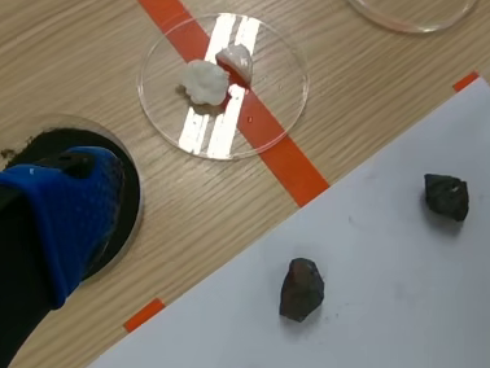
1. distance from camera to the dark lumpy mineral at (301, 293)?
8.9 in
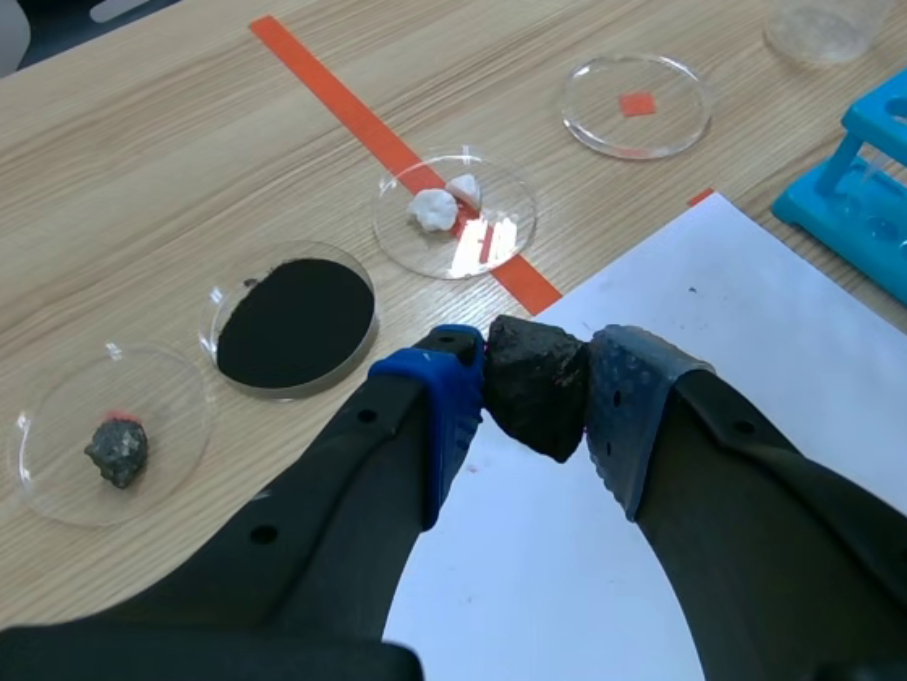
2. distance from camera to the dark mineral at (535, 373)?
5.9 in
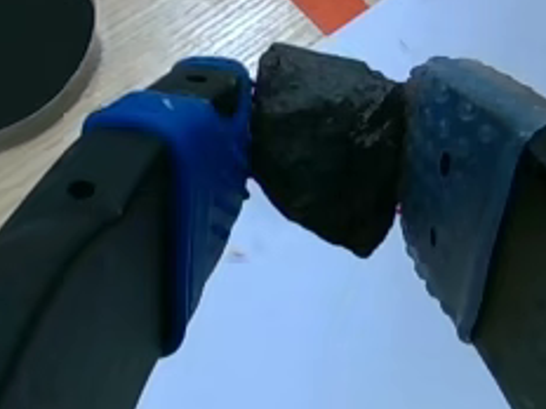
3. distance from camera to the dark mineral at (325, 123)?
5.8 in
